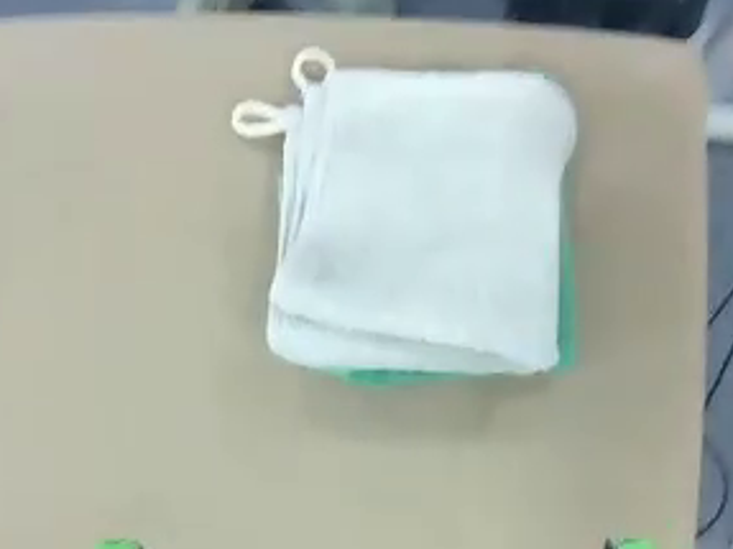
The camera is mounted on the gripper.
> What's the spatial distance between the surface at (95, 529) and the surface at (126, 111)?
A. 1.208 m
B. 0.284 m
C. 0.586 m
B.
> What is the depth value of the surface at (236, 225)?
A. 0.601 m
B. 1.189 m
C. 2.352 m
A.
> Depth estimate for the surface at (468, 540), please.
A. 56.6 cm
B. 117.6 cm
A.
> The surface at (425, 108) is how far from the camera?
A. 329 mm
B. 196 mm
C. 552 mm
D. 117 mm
C.
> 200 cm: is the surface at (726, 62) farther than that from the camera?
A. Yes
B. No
B.
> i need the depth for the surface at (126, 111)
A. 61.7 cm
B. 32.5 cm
A.
